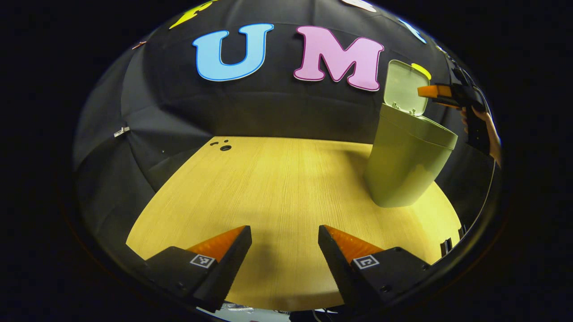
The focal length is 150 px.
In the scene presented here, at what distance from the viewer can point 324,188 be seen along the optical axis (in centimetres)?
42.2

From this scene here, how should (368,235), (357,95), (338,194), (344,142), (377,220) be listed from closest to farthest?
(368,235)
(377,220)
(338,194)
(357,95)
(344,142)

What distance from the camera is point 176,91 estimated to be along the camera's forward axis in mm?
437

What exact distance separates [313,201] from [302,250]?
15.8cm

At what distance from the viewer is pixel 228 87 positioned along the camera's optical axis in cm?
47.2

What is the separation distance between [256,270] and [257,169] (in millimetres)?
368

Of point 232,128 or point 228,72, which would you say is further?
point 232,128

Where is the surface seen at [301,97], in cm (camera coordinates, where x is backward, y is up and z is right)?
(-50.8, 31.5, 6.3)

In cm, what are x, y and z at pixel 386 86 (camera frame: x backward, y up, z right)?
(-28.8, 27.7, 30.5)

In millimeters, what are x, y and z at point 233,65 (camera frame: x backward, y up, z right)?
(-397, 445, -204)

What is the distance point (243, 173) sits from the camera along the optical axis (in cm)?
47.2

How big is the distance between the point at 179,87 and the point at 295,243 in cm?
80.9

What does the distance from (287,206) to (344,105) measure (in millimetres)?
499

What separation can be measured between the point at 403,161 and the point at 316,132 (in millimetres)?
438

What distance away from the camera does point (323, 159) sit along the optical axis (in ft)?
1.85

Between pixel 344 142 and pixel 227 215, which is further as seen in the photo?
pixel 344 142

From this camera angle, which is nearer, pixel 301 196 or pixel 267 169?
pixel 301 196

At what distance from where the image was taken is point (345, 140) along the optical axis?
653mm

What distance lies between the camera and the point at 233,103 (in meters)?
0.53

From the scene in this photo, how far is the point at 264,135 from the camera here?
66.5cm

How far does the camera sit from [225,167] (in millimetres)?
501

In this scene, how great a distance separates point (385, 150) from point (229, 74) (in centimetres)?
62.3

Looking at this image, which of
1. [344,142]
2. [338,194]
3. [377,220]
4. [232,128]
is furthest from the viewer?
[344,142]
